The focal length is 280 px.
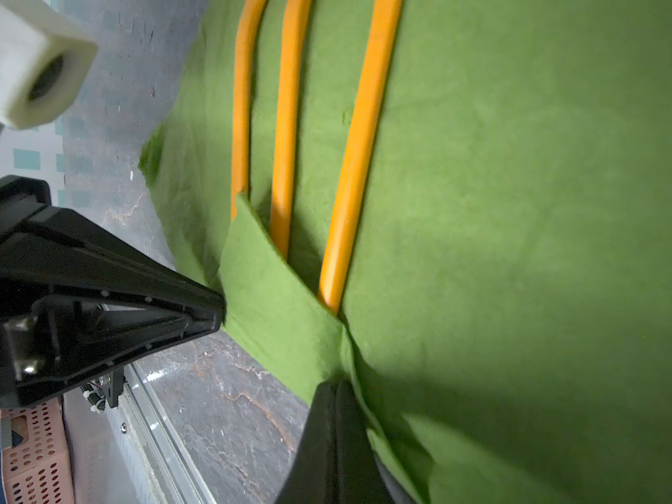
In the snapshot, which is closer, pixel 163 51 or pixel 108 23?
pixel 163 51

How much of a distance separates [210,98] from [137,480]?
1.096 feet

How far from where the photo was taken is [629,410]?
0.173 feet

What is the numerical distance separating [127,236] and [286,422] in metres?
0.222

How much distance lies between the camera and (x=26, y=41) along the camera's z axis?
0.236 feet

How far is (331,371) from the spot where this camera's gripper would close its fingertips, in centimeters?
1.1

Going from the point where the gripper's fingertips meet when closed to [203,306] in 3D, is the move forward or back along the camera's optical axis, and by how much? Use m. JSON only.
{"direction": "forward", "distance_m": 0.036}

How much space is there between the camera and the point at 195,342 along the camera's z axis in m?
0.175

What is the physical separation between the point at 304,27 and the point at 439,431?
11.7 cm

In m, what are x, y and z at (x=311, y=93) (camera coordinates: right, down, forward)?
(-0.008, -0.049, 0.090)

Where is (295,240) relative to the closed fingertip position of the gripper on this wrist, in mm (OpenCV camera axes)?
(-14, -51, 8)

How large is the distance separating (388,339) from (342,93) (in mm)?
69

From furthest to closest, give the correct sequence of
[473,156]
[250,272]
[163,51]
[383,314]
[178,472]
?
1. [178,472]
2. [163,51]
3. [250,272]
4. [383,314]
5. [473,156]

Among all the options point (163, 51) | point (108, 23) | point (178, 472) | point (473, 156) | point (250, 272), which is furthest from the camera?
point (108, 23)

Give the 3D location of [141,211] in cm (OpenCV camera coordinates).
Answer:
(-15.4, -3.1, 22.2)

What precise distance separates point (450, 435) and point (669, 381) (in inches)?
1.74

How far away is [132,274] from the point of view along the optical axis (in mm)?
119

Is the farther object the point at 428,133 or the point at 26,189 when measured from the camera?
the point at 26,189

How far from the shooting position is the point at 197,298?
131mm

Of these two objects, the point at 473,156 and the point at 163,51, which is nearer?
the point at 473,156

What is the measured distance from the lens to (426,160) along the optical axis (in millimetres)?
68

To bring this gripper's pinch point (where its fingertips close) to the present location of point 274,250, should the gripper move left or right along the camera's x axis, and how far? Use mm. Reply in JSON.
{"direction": "left", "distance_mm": 21}

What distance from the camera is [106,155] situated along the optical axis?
277 mm

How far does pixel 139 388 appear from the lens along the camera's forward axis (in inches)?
10.25

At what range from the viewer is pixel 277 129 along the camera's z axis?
96mm

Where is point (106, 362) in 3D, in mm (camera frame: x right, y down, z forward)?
(-99, 44, 124)
